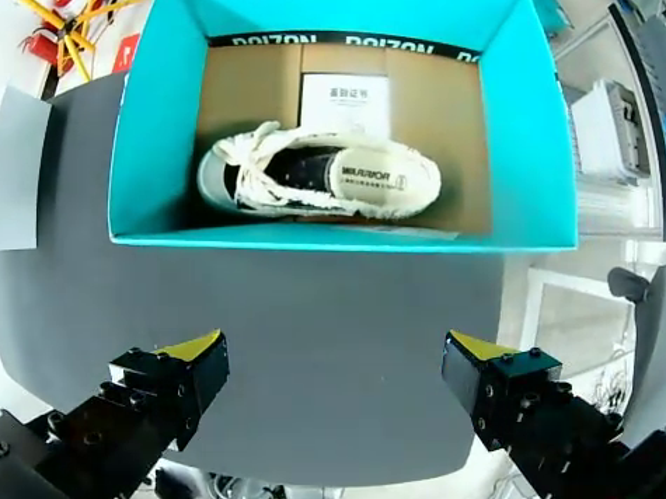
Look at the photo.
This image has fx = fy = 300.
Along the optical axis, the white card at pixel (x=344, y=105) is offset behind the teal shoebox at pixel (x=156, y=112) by 97 mm.
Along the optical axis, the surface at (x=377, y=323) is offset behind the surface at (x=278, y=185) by 103 mm.
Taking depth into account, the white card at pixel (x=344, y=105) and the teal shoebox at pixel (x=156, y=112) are 222 mm apart.
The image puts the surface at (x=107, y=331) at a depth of 360 mm.
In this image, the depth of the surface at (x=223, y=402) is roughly 364 mm.
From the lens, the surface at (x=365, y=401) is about 363 mm away.
